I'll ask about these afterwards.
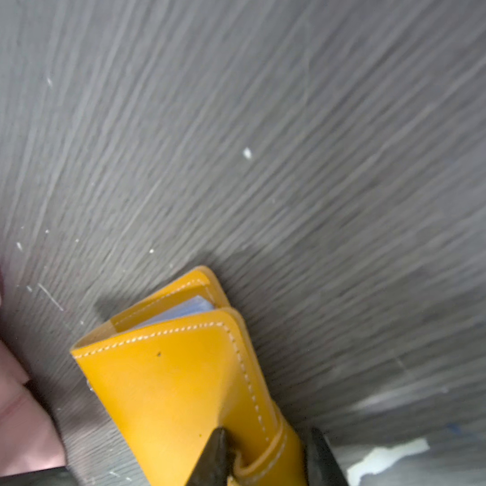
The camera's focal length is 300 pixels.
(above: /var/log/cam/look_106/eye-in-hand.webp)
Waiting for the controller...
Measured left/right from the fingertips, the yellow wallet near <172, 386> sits 28mm to the left.
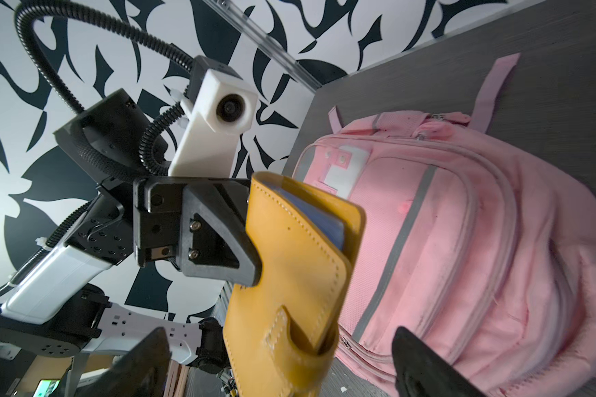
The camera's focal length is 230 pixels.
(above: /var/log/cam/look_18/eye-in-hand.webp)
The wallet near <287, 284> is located 21mm from the end effector's fingertips.
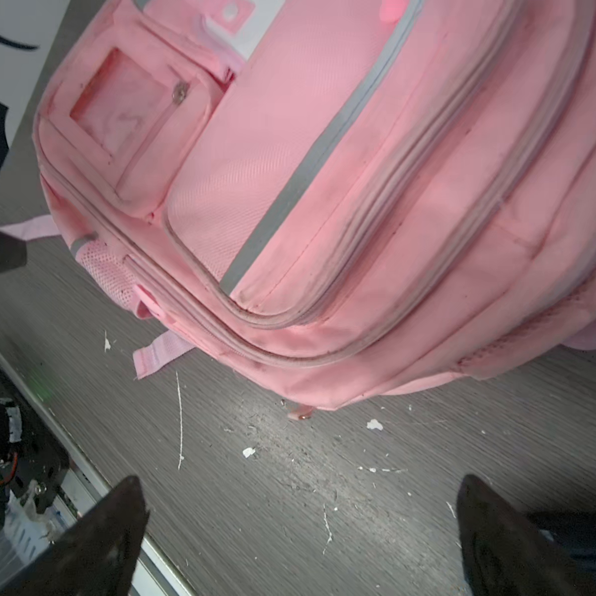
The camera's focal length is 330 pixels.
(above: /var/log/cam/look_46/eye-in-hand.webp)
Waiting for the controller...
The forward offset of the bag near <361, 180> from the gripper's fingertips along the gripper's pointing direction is 95mm.
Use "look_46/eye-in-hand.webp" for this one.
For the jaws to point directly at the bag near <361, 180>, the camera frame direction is up.
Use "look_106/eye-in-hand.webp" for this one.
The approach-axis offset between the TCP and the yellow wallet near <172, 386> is 6mm.
